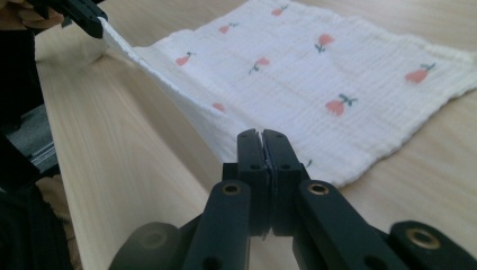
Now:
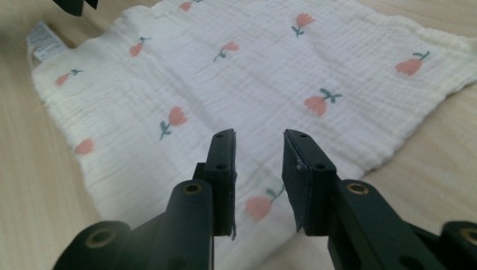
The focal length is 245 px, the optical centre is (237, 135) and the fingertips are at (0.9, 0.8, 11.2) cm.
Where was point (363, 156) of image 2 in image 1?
[375, 147]
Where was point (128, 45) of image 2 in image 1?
[175, 57]
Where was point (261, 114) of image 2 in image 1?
[289, 114]
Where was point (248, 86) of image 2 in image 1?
[277, 92]
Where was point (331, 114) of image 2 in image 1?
[348, 114]
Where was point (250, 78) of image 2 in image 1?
[279, 86]
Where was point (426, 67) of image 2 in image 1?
[432, 76]
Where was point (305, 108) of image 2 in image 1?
[326, 110]
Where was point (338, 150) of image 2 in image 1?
[353, 142]
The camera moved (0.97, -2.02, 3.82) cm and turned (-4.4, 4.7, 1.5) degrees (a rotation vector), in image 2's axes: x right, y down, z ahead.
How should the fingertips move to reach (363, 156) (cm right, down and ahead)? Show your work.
In image 1: (375, 147)
Lens distortion: small
With the camera's turn undone = (375, 147) rotated by (4.4, -4.7, -1.5) degrees = (350, 125)
Shift in y = 125 - 156 = -31 px
Pixels from centre = 125 - 135 = -10 px
Depth = (focal length · move down - pixels from centre · move ahead) / shift = (245 · (-2.02) - (-10) · 3.82) / (-31) = (-494.9 - (-38.2)) / (-31) = -456.7 / (-31) = 14.7 cm
Right of the camera = (x - centre x) · depth / focal length = (363 - 237) · 14.7 / 245 = 7.6 cm
Down from the camera = (y - centre y) · depth / focal length = (156 - 135) · 14.7 / 245 = 1.3 cm
From the fingertips = (right, down, depth) - fingertips = (7.6, 1.3, 14.7) - (0.9, 0.8, 11.2) = (6.7, 0.5, 3.5) cm
Between the fingers? no
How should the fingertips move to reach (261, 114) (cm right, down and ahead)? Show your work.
In image 1: (289, 114)
Lens distortion: small
With the camera's turn undone = (289, 114) rotated by (4.4, -4.7, -1.5) degrees = (268, 94)
Shift in y = 94 - 114 = -20 px
Pixels from centre = 94 - 135 = -41 px
Depth = (focal length · move down - pixels from centre · move ahead) / shift = (245 · (-2.02) - (-41) · 3.82) / (-20) = (-494.9 - (-156.62)) / (-20) = -338.28 / (-20) = 16.9 cm
Right of the camera = (x - centre x) · depth / focal length = (261 - 237) · 16.9 / 245 = 1.7 cm
Down from the camera = (y - centre y) · depth / focal length = (114 - 135) · 16.9 / 245 = -1.4 cm
From the fingertips = (right, down, depth) - fingertips = (1.7, -1.4, 16.9) - (0.9, 0.8, 11.2) = (0.8, -2.2, 5.7) cm
Between the fingers? no
